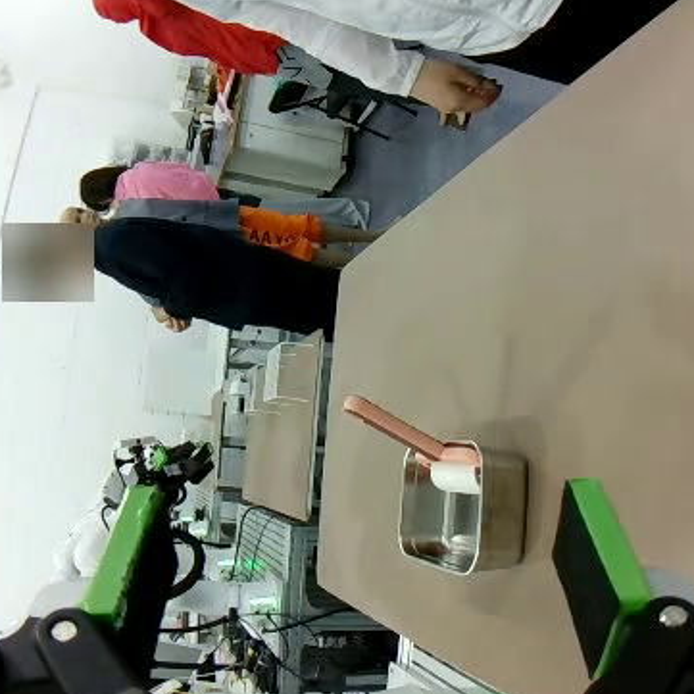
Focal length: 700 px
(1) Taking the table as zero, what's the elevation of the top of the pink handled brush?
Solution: 155 millimetres.
